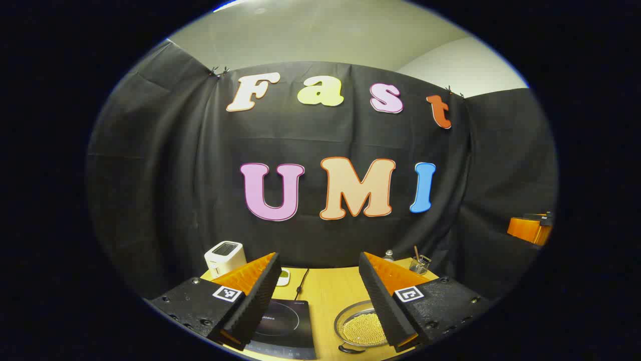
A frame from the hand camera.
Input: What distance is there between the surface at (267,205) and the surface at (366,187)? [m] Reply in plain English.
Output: It's about 0.474 m.
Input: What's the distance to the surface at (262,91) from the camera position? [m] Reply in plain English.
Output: About 0.731 m from the camera.
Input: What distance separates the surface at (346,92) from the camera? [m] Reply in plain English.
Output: Close to 0.726 m.
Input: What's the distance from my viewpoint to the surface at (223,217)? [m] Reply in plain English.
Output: Somewhere near 0.720 m.
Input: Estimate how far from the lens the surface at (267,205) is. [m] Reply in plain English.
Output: Depth: 0.720 m.
